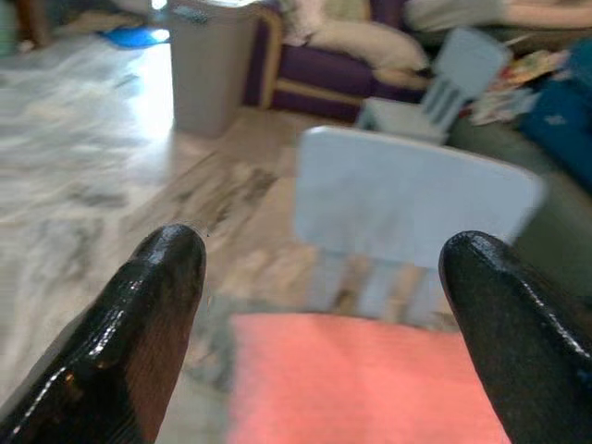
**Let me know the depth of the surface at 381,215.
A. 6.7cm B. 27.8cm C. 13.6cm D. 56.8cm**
D. 56.8cm

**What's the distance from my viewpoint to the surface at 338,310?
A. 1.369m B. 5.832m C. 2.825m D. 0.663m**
D. 0.663m

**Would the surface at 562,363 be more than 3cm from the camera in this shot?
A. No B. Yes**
B. Yes

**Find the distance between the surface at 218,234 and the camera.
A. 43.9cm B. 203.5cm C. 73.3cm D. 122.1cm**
D. 122.1cm

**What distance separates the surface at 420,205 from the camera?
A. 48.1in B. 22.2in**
B. 22.2in

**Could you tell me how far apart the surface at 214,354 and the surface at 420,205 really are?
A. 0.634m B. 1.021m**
A. 0.634m

